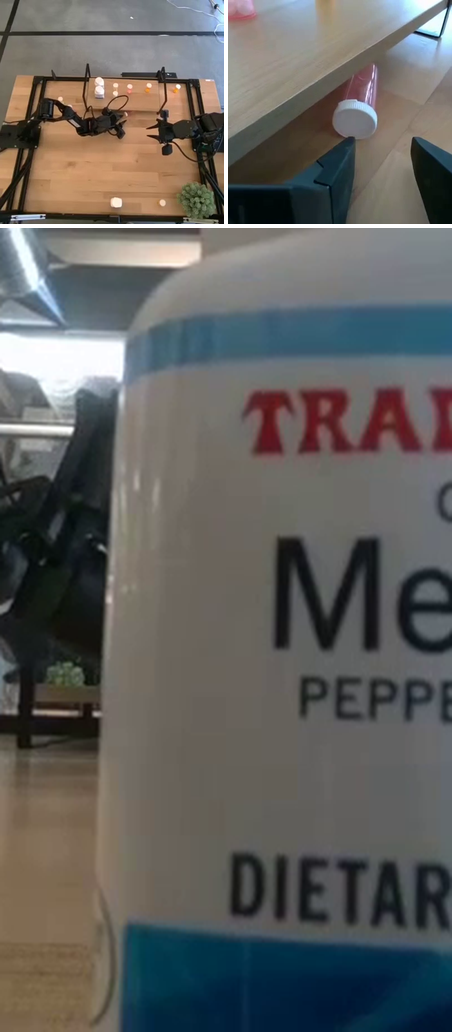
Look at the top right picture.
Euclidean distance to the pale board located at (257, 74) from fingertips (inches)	3
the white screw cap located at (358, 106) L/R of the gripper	left
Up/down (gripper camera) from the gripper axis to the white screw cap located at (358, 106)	up
